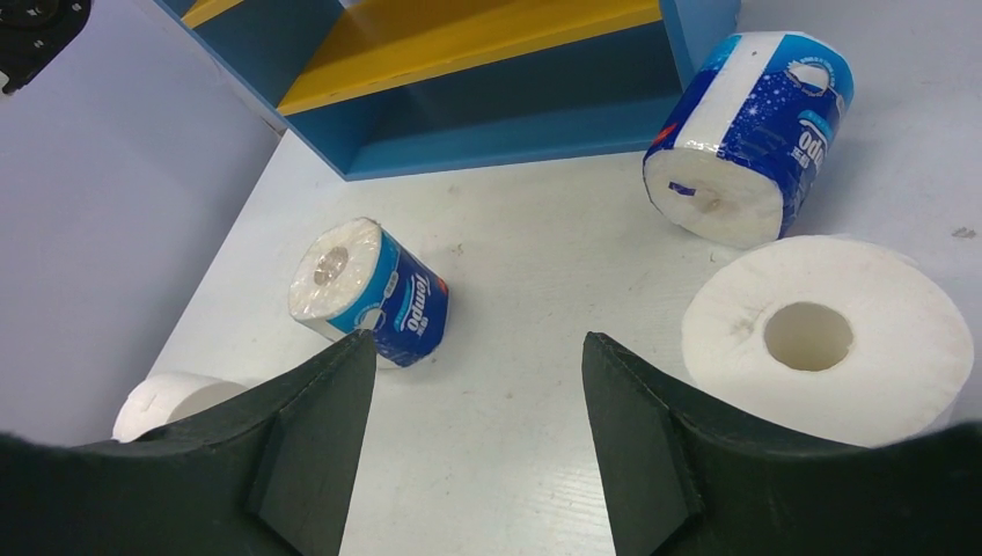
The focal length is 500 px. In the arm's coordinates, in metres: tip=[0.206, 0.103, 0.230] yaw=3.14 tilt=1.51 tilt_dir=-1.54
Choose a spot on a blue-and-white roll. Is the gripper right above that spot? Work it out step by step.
Blue-and-white roll: at (366, 289)
Spot straight below the gripper: (668, 496)
Gap right in the picture ≈ -0.183 m
Gap up in the picture ≈ 0.160 m
Picture right, in the arm's axes = (cos(yaw), sin(yaw)) = (cos(3.14), sin(3.14)) = (-1.000, 0.002)
Picture up, in the arm's axes = (-sin(yaw), cos(yaw)) = (-0.002, -1.000)
Move = gap right × picture right + gap up × picture up = -0.183 × (-1.000, 0.002) + 0.160 × (-0.002, -1.000) = (0.183, -0.160) m
Target = tip + move = (0.206, 0.103) + (0.183, -0.160) = (0.389, -0.057) m
Length of the move = √(0.183² + (-0.160)²) = 0.243 m
Lined up (within 0.02 m)? 0.243 ≥ 0.02, so no
